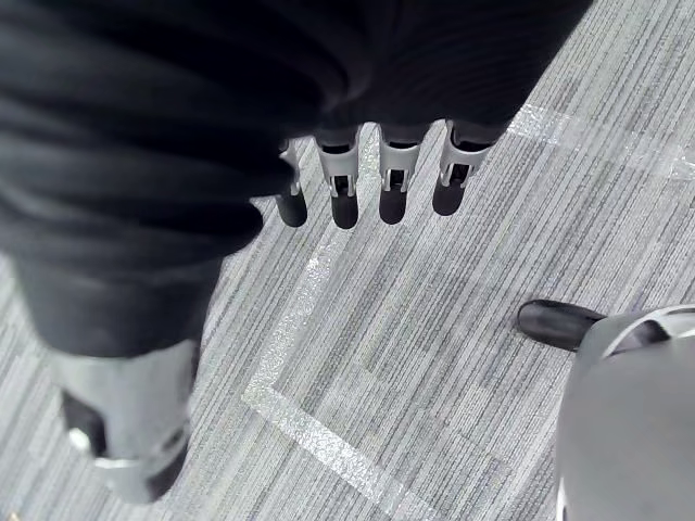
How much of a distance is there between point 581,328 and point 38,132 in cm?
55.3

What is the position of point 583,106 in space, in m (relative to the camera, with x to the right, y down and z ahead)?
(0.377, -0.255, 0.501)

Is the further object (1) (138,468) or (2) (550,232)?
(2) (550,232)

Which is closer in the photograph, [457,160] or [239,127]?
[239,127]

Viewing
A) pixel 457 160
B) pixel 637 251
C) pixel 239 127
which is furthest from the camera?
pixel 637 251

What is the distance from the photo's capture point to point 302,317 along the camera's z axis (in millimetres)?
590

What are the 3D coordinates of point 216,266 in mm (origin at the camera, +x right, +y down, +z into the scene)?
(-25, -1, 68)

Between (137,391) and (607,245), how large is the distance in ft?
1.96

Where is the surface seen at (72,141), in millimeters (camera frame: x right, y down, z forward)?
(-38, -18, 46)

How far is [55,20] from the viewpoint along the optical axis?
1.57 inches

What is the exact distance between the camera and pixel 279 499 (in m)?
0.57

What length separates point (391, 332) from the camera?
1.786ft

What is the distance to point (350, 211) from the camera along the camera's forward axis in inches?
7.17

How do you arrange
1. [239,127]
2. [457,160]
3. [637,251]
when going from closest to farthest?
[239,127] < [457,160] < [637,251]

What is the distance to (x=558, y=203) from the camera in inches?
19.58

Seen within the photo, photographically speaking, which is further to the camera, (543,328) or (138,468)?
(543,328)

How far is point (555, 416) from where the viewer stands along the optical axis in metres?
0.48

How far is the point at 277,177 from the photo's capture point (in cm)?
6.4

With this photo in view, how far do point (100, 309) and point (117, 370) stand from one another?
0.52 inches

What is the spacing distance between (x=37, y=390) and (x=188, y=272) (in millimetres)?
1065

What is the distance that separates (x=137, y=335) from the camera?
64mm

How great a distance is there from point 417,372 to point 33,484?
3.127 ft

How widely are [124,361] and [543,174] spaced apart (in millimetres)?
595
